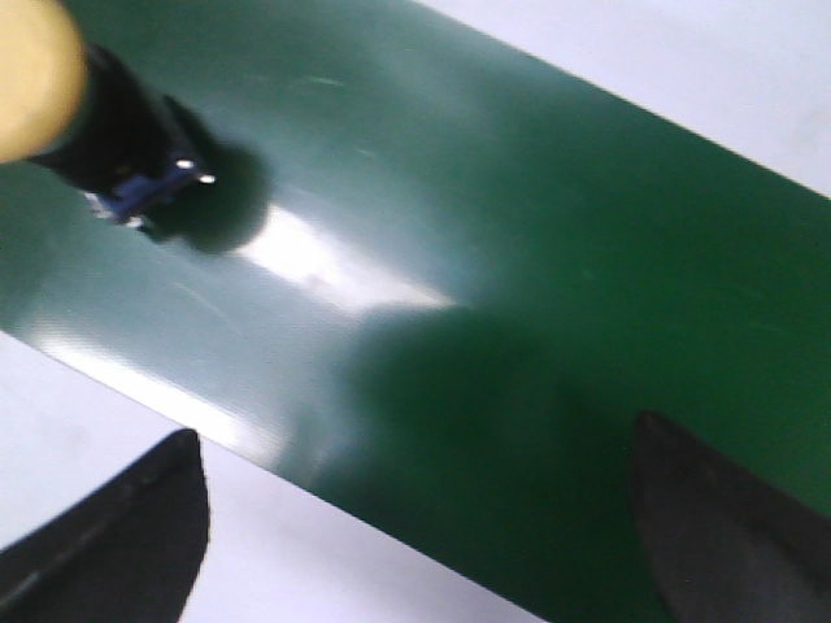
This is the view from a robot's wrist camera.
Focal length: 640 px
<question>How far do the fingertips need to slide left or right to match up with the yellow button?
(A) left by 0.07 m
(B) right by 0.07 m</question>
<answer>(A)</answer>
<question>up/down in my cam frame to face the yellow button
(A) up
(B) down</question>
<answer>(A)</answer>
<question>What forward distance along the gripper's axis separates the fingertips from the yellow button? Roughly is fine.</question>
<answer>0.02 m.</answer>
